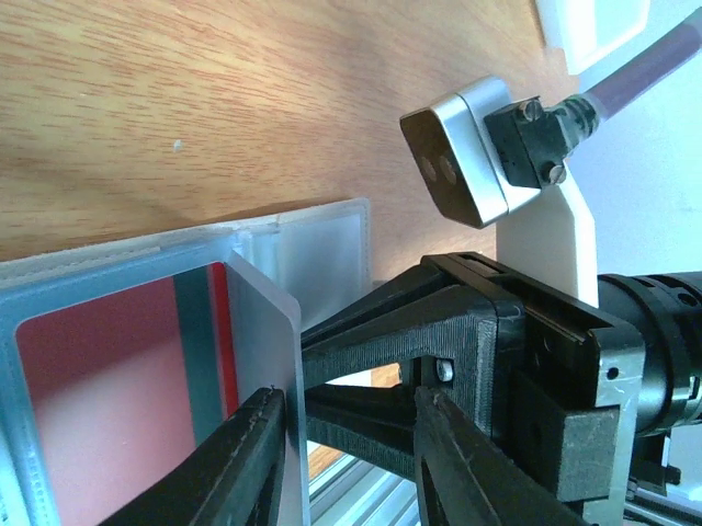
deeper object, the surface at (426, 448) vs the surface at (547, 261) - The surface at (547, 261).
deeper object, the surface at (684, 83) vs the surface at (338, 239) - The surface at (684, 83).
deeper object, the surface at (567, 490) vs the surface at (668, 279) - The surface at (668, 279).
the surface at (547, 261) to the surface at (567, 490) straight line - 6.6 centimeters.
